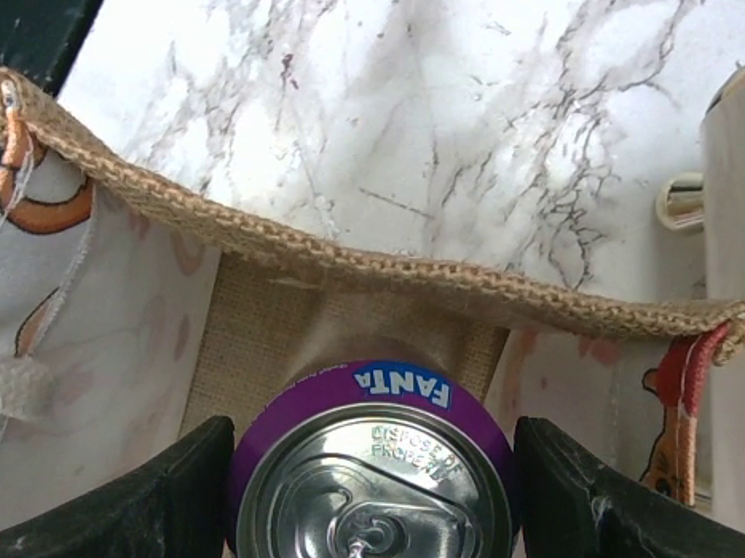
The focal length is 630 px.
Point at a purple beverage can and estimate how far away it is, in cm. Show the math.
Position in the image: (374, 499)
Endpoints: (227, 507), (517, 521)
Size in the image = sqrt((517 - 227)^2 + (521 - 507)^2) = 290 px
True size ≈ 5.7 cm
Distance = focal length * true size / size in the image = 630 * 5.7 / 290 = 12.4 cm
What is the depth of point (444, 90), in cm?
25.4
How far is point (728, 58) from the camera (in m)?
0.26
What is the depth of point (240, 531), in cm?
11.9
